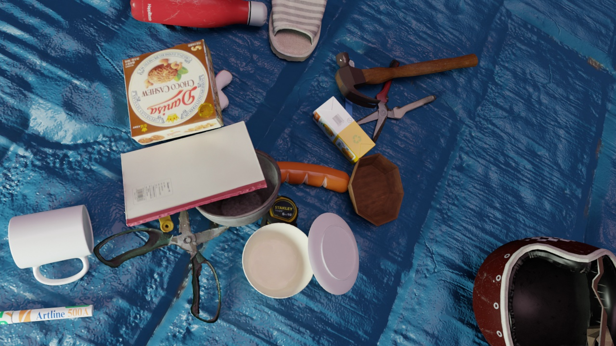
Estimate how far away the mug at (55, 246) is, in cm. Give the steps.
Endpoints: (9, 246), (94, 246)
True size ≈ 12.2 cm
Apparent size = 94 - 9 = 85 px
Focal length ≈ 440 px
Depth = focal length × true size / apparent size = 440 × 12.2 / 85 = 63.2 cm
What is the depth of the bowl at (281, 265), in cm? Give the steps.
Endpoints: (277, 222), (277, 298)
True size ≈ 12.2 cm
Apparent size = 298 - 222 = 76 px
Depth = focal length × true size / apparent size = 440 × 12.2 / 76 = 70.6 cm
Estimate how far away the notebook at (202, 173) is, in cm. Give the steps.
Endpoints: (123, 191), (255, 152)
True size ≈ 21.6 cm
Apparent size = √((255 - 123)² + (191 - 152)²) = 138 px
Depth = focal length × true size / apparent size = 440 × 21.6 / 138 = 68.9 cm
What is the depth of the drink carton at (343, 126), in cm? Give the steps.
Endpoints: (320, 105), (364, 155)
True size ≈ 12.1 cm
Apparent size = √((364 - 320)² + (155 - 105)²) = 67 px
Depth = focal length × true size / apparent size = 440 × 12.1 / 67 = 79.5 cm
